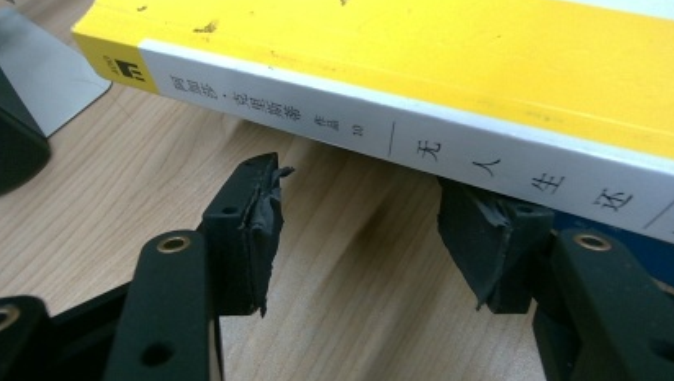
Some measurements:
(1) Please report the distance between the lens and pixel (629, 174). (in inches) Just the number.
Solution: 2.5
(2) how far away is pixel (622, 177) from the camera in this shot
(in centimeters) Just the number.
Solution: 6.3
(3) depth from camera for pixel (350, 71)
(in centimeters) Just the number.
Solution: 7.4
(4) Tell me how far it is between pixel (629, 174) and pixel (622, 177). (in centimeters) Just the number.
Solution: 0.1
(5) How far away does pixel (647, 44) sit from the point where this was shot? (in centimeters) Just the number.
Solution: 7.2
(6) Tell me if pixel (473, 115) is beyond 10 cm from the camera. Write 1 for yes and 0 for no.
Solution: 0
